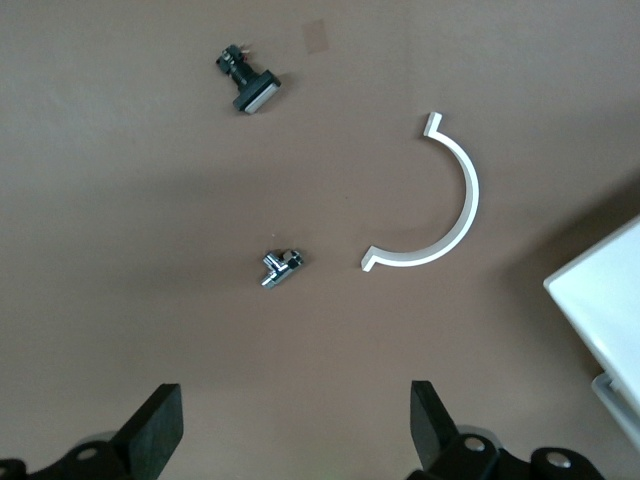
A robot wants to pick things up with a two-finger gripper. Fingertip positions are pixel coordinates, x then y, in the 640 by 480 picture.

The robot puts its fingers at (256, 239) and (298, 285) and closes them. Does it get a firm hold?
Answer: Yes

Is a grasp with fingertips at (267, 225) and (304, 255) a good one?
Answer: No

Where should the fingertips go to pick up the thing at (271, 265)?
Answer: [[259, 248], [292, 279]]

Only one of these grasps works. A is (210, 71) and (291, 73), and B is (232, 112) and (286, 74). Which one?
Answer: B

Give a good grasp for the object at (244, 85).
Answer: [[213, 44], [277, 108]]

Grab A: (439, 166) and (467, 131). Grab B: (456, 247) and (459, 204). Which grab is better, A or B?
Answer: A

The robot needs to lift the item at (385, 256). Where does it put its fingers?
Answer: [[450, 216], [473, 225]]

